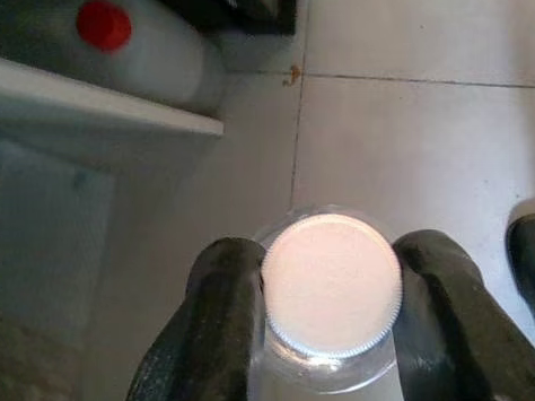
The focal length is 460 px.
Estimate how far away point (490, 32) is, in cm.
54.8
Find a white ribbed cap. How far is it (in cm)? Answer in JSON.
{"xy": [331, 284], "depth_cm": 9.0}
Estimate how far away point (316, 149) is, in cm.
61.0
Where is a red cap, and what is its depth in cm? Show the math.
Location: (101, 35)
Edges: (92, 47), (114, 3)
Size in pixels = sqrt((114 - 92)^2 + (47 - 3)^2) = 49 px
True size: about 4.6 cm
Distance from the camera = focal length * true size / size in pixels = 460 * 4.6 / 49 = 43.2 cm
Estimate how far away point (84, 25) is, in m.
0.43
